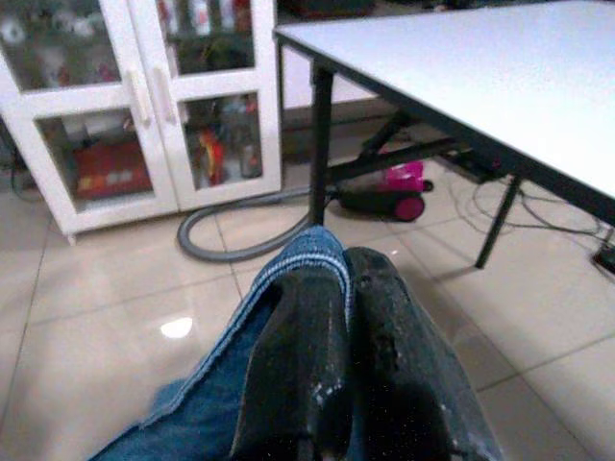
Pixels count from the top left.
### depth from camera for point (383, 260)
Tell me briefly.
The z-distance from the camera to point (383, 260) is 9.0 centimeters.

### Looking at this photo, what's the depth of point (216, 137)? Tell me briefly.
From the viewpoint of this photo, point (216, 137) is 111.2 centimeters away.

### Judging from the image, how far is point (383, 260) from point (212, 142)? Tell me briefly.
The distance separating point (383, 260) and point (212, 142) is roughly 109.4 centimeters.

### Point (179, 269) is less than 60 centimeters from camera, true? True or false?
False.

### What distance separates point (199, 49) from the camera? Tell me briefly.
Along the camera's viewing axis, point (199, 49) is 96.9 centimeters out.

